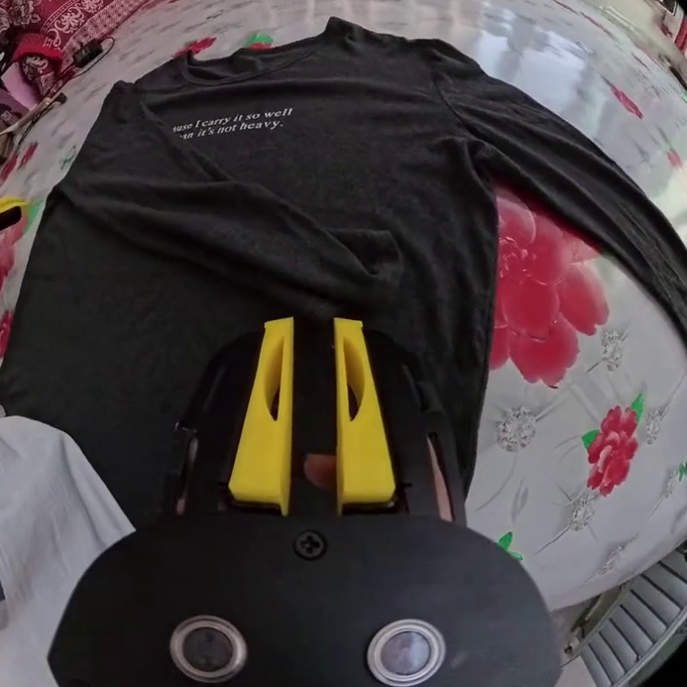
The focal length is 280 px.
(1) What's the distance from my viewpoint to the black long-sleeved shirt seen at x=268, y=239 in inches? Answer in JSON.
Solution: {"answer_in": 8.3}
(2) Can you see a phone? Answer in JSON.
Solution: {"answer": false}
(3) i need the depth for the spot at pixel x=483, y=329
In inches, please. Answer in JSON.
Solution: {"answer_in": 7.7}
